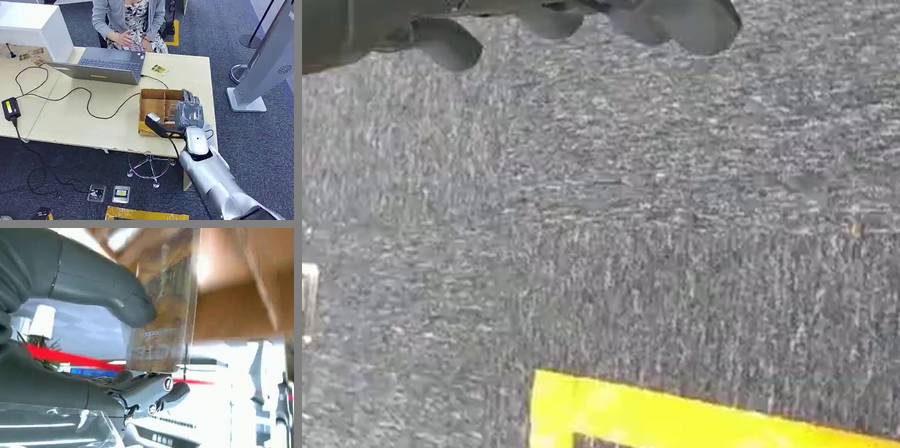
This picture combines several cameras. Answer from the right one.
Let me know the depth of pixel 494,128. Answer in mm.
802 millimeters
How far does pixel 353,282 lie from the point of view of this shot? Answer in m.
0.911 meters
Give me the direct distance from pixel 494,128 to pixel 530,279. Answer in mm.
189 millimeters
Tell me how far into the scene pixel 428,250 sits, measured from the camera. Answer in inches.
33.1 inches
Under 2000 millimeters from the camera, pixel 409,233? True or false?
true
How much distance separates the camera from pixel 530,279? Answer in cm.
75.1 centimeters
